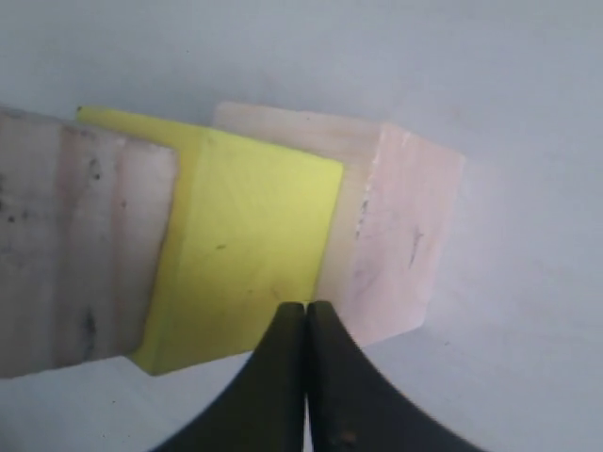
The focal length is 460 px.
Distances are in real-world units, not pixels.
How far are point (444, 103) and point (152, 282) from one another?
0.161 m

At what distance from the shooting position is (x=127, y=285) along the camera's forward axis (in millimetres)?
104

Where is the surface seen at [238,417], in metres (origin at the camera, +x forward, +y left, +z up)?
(0.069, 0.009, -0.031)

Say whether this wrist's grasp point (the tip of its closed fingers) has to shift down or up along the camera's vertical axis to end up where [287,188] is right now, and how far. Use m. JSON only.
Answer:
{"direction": "up", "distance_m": 0.039}

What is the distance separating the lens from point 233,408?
72 millimetres

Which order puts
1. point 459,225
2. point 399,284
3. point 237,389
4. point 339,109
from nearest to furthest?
point 237,389
point 399,284
point 459,225
point 339,109

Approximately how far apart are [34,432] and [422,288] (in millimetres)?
417

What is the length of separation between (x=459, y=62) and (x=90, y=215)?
0.178 m

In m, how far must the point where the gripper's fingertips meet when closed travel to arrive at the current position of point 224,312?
0.023

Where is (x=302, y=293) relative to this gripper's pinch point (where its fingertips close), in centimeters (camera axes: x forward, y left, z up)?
(2.8, 0.1, 0.6)

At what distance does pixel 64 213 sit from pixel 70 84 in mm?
394

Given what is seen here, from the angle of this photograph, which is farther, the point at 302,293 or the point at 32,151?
the point at 302,293

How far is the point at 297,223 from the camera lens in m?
0.139

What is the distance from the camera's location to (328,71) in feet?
0.840

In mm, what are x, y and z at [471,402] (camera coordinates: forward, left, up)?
(201, -73, -84)

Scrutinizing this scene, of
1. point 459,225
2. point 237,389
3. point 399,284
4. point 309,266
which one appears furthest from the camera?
point 459,225

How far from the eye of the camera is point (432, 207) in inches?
7.53

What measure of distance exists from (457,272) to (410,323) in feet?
0.101

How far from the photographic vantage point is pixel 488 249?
0.200 metres

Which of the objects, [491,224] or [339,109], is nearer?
[491,224]

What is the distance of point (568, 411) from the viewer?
0.179 metres

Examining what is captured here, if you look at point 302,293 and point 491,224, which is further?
point 491,224

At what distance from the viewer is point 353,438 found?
0.063 m

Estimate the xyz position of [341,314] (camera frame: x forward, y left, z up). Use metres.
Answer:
(0.153, -0.014, -0.035)

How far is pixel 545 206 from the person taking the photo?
7.39 inches

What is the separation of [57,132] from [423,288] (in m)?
0.166

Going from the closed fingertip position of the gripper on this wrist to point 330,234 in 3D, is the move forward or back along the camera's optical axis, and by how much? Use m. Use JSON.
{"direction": "forward", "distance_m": 0.031}
